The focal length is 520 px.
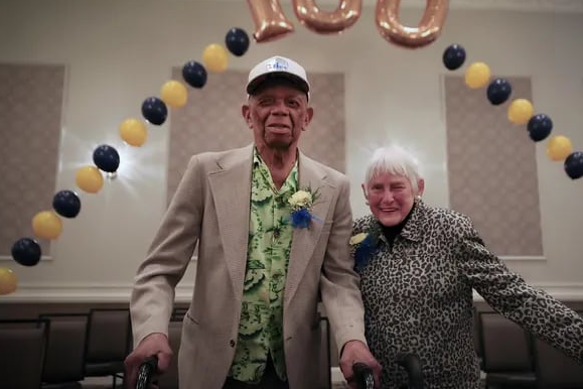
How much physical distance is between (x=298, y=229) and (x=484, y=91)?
5575 mm

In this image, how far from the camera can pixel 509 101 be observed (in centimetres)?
639

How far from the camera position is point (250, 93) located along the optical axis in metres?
1.62

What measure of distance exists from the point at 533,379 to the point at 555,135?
364cm

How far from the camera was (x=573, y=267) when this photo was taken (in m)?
6.07

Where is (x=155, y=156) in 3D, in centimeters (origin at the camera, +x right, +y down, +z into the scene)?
(-160, -45, 621)

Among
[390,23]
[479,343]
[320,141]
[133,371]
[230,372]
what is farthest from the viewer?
[320,141]

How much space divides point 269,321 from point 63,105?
5.63 metres

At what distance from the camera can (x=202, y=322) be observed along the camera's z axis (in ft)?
4.97

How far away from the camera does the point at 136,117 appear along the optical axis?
634 centimetres

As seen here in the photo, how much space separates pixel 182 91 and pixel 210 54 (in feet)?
1.62

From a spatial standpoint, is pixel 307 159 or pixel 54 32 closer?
pixel 307 159

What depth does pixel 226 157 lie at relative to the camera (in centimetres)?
164

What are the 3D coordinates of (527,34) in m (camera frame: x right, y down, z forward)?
(3.07, -2.08, 6.50)

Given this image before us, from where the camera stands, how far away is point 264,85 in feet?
5.22

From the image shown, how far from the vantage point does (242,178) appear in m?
1.59

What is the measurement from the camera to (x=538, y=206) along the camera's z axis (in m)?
6.16

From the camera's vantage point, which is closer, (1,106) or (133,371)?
(133,371)

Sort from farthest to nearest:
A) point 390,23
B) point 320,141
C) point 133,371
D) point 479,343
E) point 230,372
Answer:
point 320,141, point 390,23, point 479,343, point 230,372, point 133,371

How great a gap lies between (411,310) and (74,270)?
206 inches

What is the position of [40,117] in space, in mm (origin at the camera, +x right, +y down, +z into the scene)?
(-2945, -911, 6274)

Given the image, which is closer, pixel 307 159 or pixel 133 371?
pixel 133 371

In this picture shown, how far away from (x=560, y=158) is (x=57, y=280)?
5.69 metres
